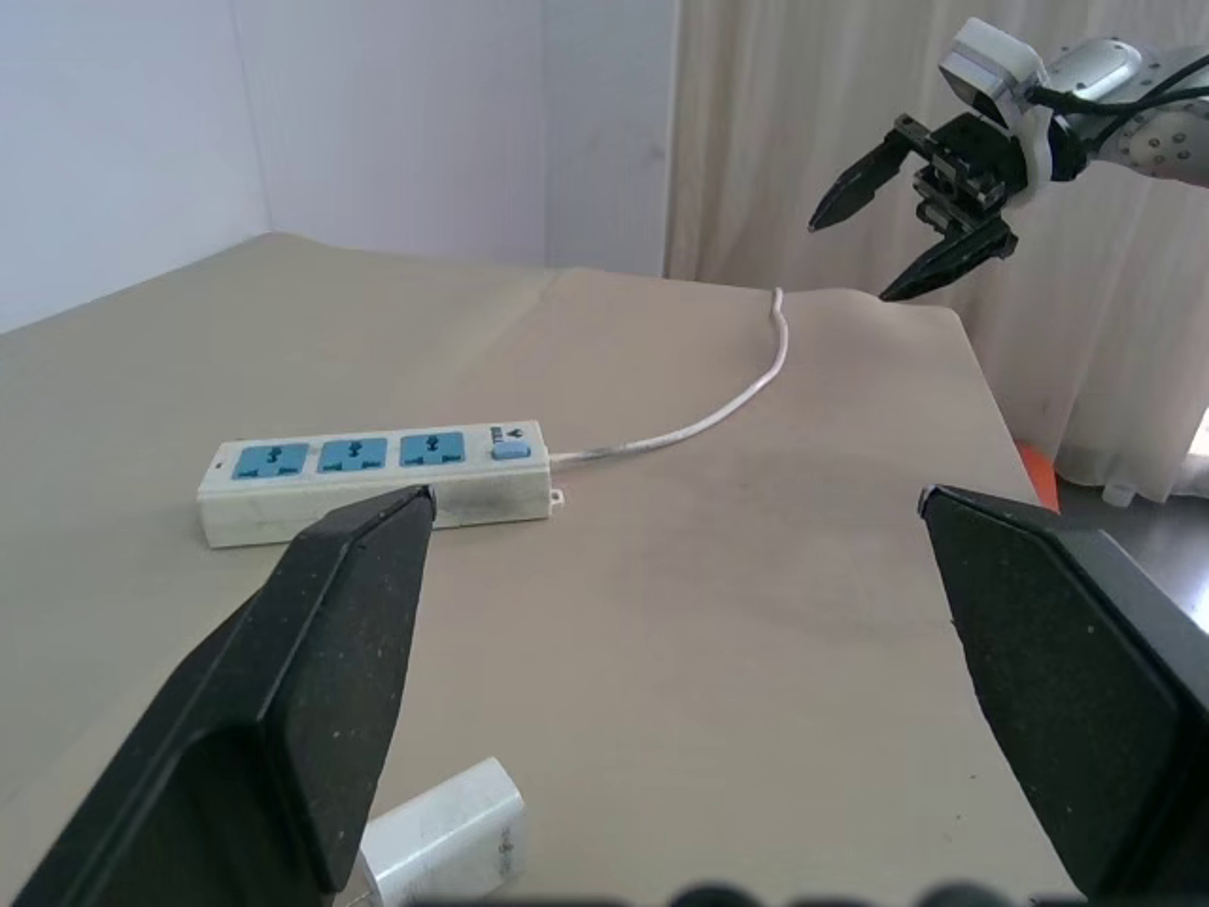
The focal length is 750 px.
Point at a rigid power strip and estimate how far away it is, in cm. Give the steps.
Location: (267, 490)
Edge pixels: (198, 497), (548, 466)
Apparent size = √((548 - 198)² + (497 - 466)²) = 351 px
Physical size ≈ 16.9 cm
Depth = focal length × physical size / apparent size = 750 × 16.9 / 351 = 36.1 cm
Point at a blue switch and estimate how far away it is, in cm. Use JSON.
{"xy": [510, 448], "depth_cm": 39.0}
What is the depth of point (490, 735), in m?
0.266
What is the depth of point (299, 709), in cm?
6.2
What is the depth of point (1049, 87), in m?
0.414
